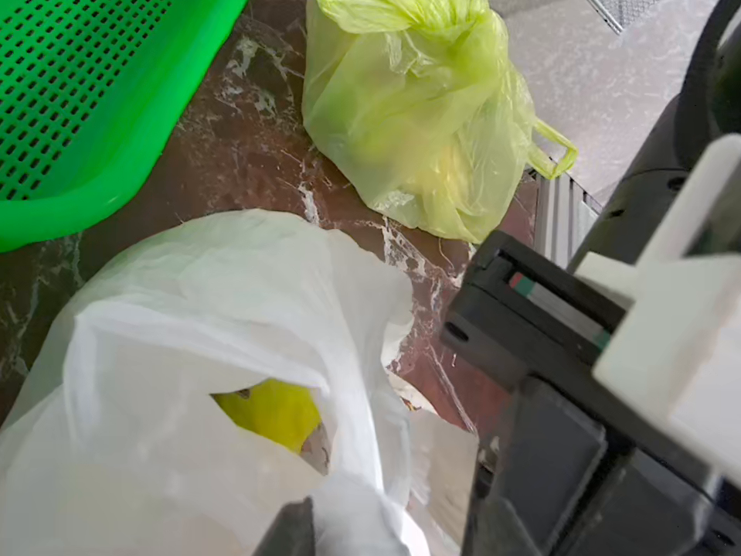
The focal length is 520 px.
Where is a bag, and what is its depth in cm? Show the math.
Position in the image: (417, 104)
Edge pixels: (320, 151), (507, 42)
Apparent size = √((507 - 320)² + (151 - 42)²) = 216 px
Physical size ≈ 17.5 cm
Depth = focal length × physical size / apparent size = 520 × 17.5 / 216 = 42.1 cm
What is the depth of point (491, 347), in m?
0.130
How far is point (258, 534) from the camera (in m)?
0.160
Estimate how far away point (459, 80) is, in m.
0.428
